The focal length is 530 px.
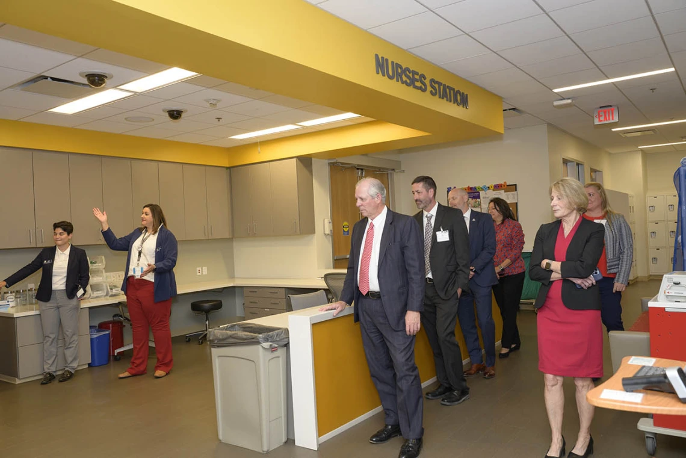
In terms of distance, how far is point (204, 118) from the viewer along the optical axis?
6.36m

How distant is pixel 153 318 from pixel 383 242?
11.4 feet

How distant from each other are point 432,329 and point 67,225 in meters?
4.35

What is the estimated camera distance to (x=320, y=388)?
3619 millimetres

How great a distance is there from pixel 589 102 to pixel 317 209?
4.10 m

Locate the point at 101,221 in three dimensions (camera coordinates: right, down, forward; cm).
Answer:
(-271, -9, 590)

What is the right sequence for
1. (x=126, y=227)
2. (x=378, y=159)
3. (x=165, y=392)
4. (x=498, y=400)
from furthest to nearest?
(x=378, y=159)
(x=126, y=227)
(x=165, y=392)
(x=498, y=400)

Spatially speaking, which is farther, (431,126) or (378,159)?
(378,159)

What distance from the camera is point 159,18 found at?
2.76 metres

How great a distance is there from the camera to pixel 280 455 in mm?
3516

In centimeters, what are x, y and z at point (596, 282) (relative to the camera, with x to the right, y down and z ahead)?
(147, 31, 305)

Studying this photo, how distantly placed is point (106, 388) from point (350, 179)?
497cm

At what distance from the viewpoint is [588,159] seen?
1062 cm

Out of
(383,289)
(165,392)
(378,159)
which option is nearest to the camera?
(383,289)

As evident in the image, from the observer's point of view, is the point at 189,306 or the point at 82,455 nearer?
the point at 82,455

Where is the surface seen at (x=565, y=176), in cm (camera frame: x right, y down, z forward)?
(401, -96, 948)

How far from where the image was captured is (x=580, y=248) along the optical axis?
9.84ft

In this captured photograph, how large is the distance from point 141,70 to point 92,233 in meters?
3.10

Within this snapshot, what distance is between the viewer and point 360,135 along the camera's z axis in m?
7.21

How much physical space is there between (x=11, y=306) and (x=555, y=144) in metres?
8.02

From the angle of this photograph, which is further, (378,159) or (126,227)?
(378,159)

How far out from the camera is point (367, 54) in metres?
4.27

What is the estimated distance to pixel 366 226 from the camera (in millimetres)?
3611
